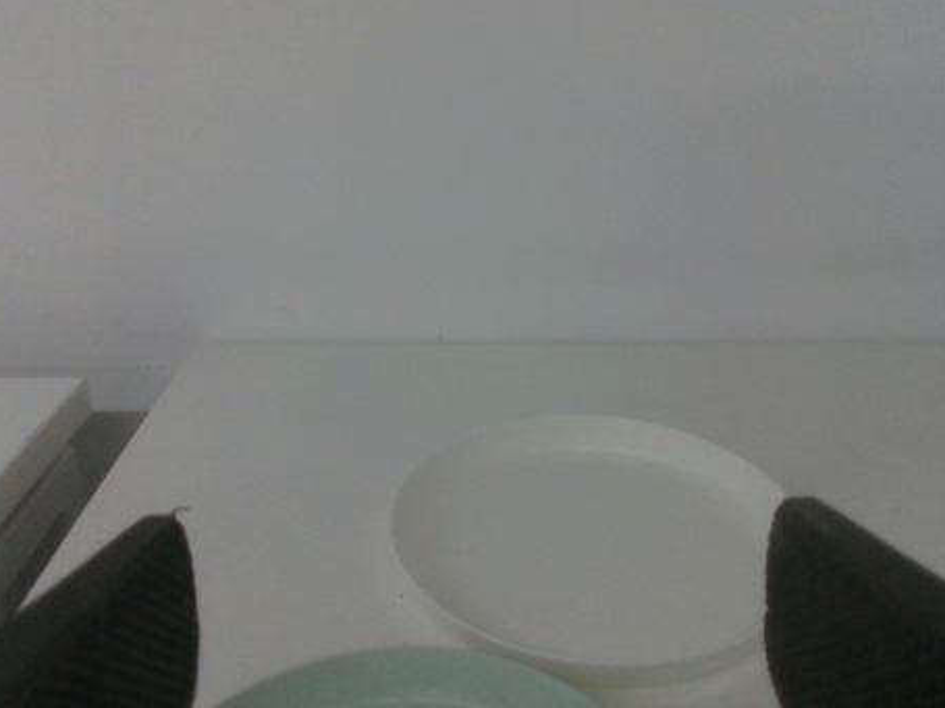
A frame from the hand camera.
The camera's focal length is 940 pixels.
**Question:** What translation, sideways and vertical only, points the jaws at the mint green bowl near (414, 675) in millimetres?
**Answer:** 19 millimeters left, then 186 millimeters down

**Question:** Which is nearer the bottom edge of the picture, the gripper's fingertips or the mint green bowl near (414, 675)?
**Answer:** the mint green bowl near (414, 675)

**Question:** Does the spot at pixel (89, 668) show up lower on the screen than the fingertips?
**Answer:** yes

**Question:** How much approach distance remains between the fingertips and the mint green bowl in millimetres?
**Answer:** 198 millimeters

